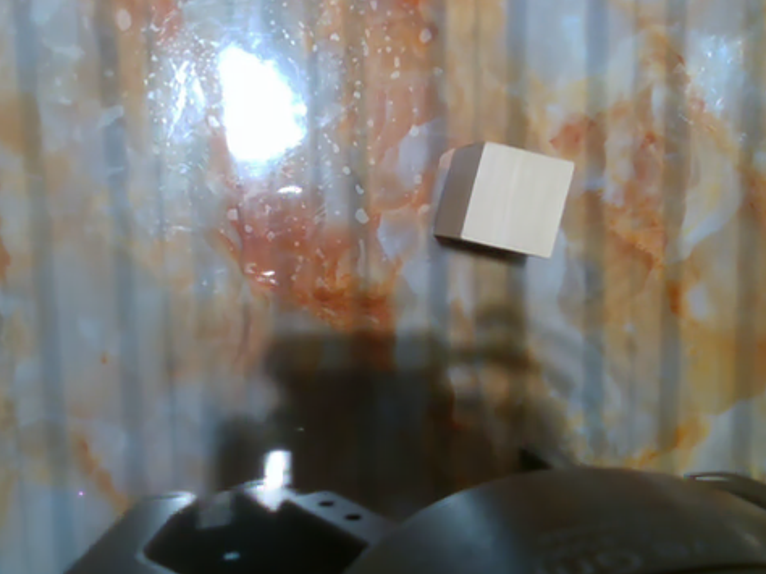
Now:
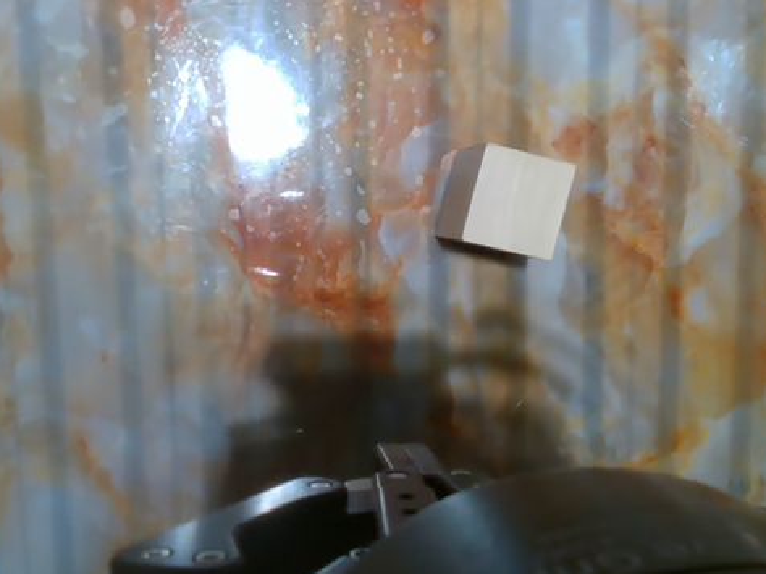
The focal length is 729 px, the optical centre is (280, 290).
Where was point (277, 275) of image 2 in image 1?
[275, 275]
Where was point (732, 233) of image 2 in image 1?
[732, 229]
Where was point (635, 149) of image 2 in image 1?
[634, 146]
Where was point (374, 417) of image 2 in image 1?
[374, 417]
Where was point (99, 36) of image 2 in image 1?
[95, 37]
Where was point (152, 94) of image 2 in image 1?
[149, 95]
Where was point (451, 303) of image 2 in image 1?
[451, 301]
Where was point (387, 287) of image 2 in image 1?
[386, 285]
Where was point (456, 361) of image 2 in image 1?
[456, 358]
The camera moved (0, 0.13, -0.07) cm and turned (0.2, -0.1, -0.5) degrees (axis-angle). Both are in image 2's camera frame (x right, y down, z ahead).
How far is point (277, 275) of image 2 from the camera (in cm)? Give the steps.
Match in image 1: (275, 275)
Lens distortion: small
Corrected for the turn = (275, 275) rotated by (-0.2, 0.1, 0.5) degrees = (276, 278)
Disparity in y = 278 − 275 = 3 px, too small to triangulate
Estimated depth ≈ 42.3 cm
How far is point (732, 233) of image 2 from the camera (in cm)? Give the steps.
Match in image 1: (732, 229)
Lens distortion: small
Corrected for the turn = (732, 229) rotated by (-0.2, 0.1, 0.5) degrees = (734, 235)
Disparity in x = 734 − 732 = 2 px, too small to triangulate
Estimated depth ≈ 42.7 cm
